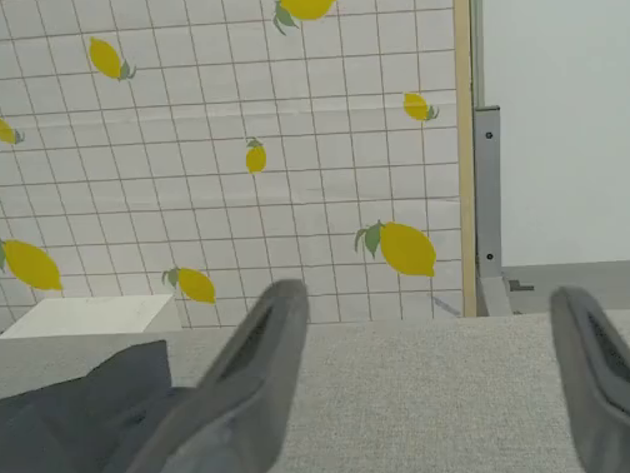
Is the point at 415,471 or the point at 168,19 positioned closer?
the point at 415,471

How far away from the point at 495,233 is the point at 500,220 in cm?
2.6

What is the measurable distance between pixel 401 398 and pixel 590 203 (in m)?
0.842

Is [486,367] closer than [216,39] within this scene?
Yes

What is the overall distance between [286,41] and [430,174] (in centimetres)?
26.7

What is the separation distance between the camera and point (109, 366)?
0.331m

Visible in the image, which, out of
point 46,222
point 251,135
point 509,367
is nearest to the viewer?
point 509,367

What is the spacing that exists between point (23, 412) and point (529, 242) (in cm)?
94.9

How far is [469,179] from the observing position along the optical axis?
869 millimetres

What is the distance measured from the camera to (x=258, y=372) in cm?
9.5

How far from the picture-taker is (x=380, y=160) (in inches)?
34.73

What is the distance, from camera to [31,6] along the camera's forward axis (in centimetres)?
88.6

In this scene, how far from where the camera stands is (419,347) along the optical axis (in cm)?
39.4

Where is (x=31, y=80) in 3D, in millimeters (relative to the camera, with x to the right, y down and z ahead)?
(-394, -219, 928)

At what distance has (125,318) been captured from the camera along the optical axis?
982 mm

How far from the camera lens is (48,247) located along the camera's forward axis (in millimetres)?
1037

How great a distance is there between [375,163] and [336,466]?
63.1 cm

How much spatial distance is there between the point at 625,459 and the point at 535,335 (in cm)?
33.3

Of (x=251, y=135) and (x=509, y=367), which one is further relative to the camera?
(x=251, y=135)

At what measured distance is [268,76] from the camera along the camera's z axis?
866mm

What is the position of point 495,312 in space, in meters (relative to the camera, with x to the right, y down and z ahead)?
(0.292, 0.123, 0.971)

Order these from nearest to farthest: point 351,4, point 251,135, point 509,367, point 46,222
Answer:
point 509,367, point 351,4, point 251,135, point 46,222

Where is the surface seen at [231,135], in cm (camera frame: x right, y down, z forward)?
(-11.6, -14.4, 90.9)
